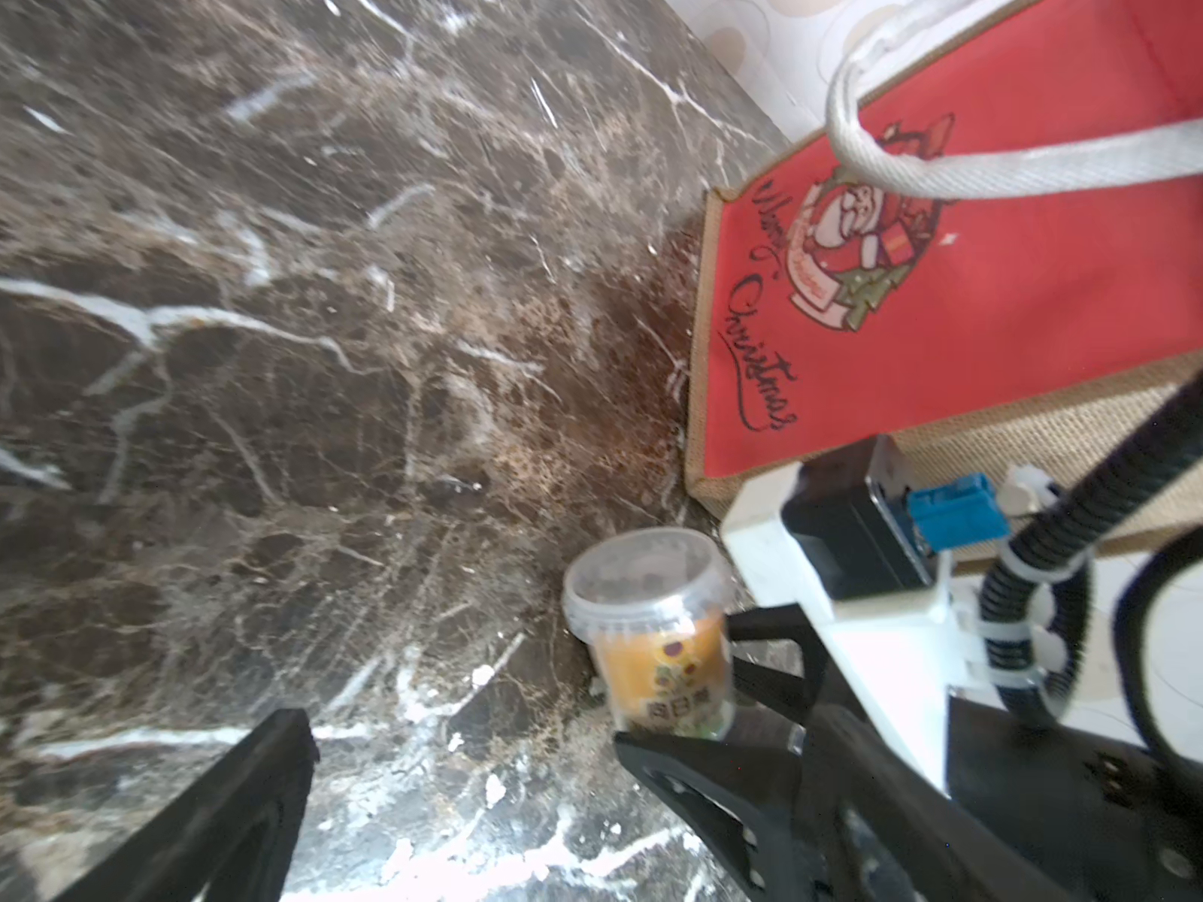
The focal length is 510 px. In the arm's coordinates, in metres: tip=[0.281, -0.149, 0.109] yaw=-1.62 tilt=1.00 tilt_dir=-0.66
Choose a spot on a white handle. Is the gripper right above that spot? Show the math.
White handle: at (1106, 161)
Spot straight below the gripper: (355, 683)
Gap right in the image ≈ 0.173 m
Gap up in the image ≈ 0.165 m
Image right, in the arm's axes = (cos(yaw), sin(yaw)) = (cos(-1.62), sin(-1.62)) = (-0.049, -0.999)
Image up, in the arm's axes = (-sin(yaw), cos(yaw)) = (0.999, -0.049)
Move = gap right × image right + gap up × image up = 0.173 × (-0.049, -0.999) + 0.165 × (0.999, -0.049) = (0.156, -0.181) m
Target = tip + move = (0.281, -0.149) + (0.156, -0.181) = (0.437, -0.330) m
Length of the move = √(0.156² + (-0.181)²) = 0.239 m
Lined up (within 0.02 m)? 0.239 ≥ 0.02, so no
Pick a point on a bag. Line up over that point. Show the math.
Bag: at (991, 330)
Spot straight below the gripper: (355, 683)
Gap right in the image ≈ 0.203 m
Gap up in the image ≈ 0.131 m
Image right, in the arm's axes = (cos(yaw), sin(yaw)) = (cos(-1.62), sin(-1.62)) = (-0.049, -0.999)
Image up, in the arm's axes = (-sin(yaw), cos(yaw)) = (0.999, -0.049)
Move = gap right × image right + gap up × image up = 0.203 × (-0.049, -0.999) + 0.131 × (0.999, -0.049) = (0.121, -0.209) m
Target = tip + move = (0.281, -0.149) + (0.121, -0.209) = (0.402, -0.358) m
Length of the move = √(0.121² + (-0.209)²) = 0.241 m
Lined up before moving (within 0.02 m)? 0.241 ≥ 0.02, so no
